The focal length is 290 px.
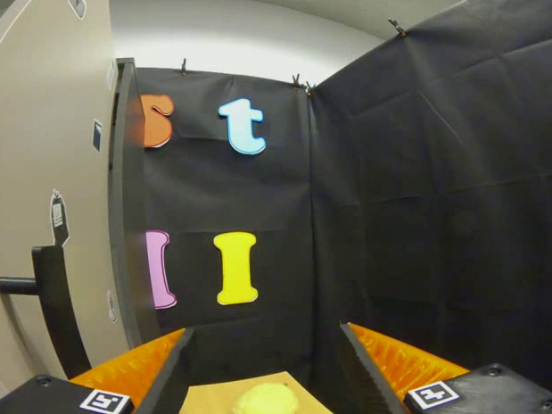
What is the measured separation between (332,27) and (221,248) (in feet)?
5.391

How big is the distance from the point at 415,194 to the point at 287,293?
2.140 feet

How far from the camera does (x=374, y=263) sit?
86.4 centimetres

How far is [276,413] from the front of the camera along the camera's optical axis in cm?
46.9

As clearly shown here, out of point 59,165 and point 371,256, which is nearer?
point 59,165

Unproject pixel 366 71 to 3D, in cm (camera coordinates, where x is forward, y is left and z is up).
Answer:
(86.3, -32.6, 53.3)

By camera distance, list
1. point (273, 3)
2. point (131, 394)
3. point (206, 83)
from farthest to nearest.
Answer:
point (273, 3), point (206, 83), point (131, 394)

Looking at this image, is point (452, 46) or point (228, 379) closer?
point (452, 46)

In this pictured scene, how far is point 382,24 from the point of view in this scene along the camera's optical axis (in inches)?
58.92

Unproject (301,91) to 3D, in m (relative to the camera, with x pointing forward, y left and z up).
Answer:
(1.237, -0.127, 0.613)

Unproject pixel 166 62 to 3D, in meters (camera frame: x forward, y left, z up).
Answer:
(1.014, 0.463, 0.701)

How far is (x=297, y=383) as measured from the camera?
743 millimetres

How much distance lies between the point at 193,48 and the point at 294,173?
0.799 m

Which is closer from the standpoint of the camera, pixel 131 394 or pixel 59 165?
pixel 131 394

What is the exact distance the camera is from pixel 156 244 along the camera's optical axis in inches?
35.82

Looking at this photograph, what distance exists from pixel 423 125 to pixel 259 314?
3.073 feet

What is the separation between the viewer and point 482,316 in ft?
1.672

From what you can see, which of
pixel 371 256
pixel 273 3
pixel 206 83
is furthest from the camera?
pixel 273 3

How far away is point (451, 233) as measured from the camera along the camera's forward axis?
625 millimetres

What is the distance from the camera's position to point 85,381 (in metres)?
0.071

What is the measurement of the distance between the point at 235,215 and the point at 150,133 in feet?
1.520

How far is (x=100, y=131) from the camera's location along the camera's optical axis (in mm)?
325

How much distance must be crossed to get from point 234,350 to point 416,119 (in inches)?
43.94
